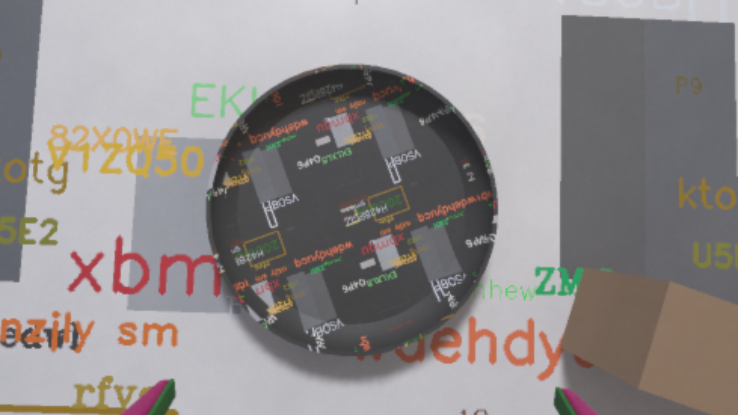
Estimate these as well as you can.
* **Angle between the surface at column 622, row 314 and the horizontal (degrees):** 90
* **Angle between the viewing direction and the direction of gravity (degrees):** 4
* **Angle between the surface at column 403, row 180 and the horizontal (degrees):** 0
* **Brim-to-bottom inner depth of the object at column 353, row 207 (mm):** 15
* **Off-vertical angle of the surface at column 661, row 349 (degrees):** 90
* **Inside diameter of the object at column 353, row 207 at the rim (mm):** 138
